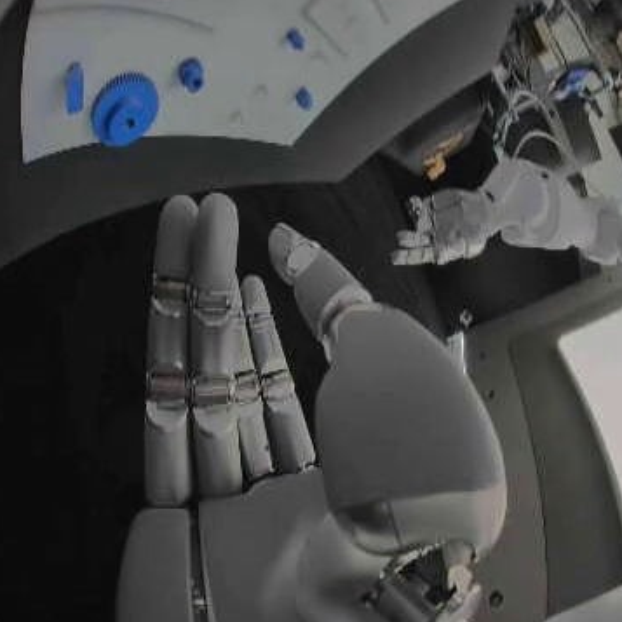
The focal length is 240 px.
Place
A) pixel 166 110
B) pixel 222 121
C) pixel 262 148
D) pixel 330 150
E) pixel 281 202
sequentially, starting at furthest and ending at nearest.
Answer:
1. pixel 281 202
2. pixel 330 150
3. pixel 262 148
4. pixel 222 121
5. pixel 166 110

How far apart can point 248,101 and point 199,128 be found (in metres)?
0.064

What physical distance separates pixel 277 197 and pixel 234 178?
1.971 ft

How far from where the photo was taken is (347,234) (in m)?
1.344

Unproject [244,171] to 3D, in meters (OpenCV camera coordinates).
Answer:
(-0.120, -0.205, 0.395)

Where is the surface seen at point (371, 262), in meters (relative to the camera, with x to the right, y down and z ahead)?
(0.401, -0.261, 1.510)

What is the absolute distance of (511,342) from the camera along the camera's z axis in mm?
1801

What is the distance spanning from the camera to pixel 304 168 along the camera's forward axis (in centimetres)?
53.2

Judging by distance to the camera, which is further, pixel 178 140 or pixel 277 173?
pixel 277 173

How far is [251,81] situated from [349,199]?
1.348 meters

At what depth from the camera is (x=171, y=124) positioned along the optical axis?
0.199 meters

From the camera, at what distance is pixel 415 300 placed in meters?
2.052

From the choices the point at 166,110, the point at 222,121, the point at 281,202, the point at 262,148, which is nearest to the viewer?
the point at 166,110

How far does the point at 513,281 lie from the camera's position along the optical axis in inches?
79.29

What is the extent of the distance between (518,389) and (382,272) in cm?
137.5

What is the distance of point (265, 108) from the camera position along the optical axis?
0.272 metres

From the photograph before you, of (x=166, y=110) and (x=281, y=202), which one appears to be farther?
(x=281, y=202)

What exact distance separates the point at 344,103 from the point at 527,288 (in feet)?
9.157

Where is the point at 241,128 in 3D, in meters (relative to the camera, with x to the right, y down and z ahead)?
(-0.095, -0.201, 0.279)

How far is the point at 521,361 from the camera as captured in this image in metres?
1.549

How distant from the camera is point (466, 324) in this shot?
254.4cm

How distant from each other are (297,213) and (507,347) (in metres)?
2.217
